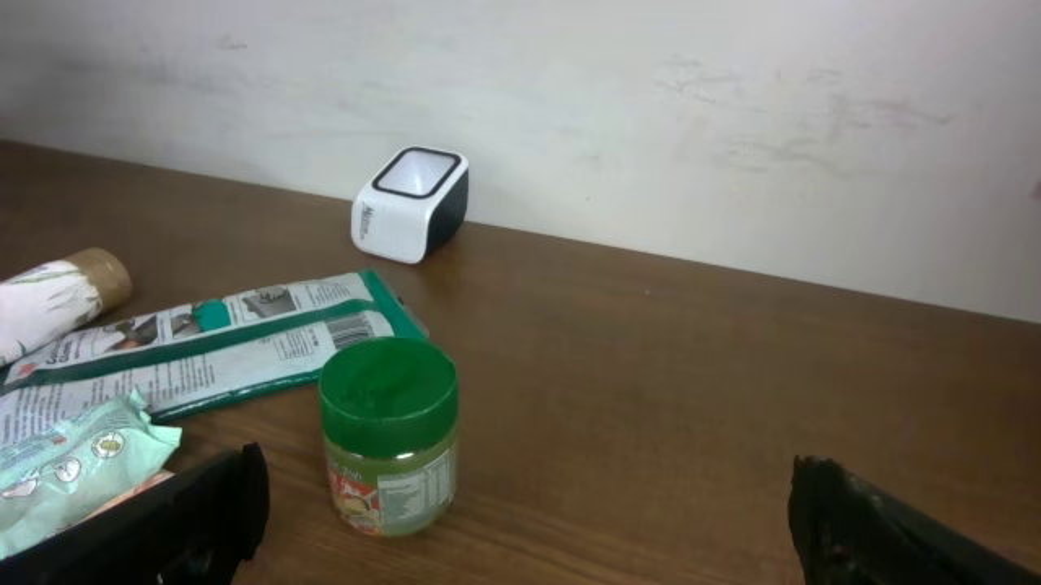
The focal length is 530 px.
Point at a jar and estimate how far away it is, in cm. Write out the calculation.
Position in the image: (387, 392)
Endpoints: (387, 338), (387, 535)
Size in pixels = 535 - 338 = 197 px
Physical size ≈ 9.8 cm
Depth = focal length · physical size / size in pixels = 530 · 9.8 / 197 = 26.4 cm
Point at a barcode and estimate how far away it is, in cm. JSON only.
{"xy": [348, 324], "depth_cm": 40.8}
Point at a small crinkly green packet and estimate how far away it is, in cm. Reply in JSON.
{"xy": [82, 462], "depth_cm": 24.8}
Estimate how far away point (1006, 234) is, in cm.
51.9
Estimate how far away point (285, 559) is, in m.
0.257
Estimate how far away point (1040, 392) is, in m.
0.433
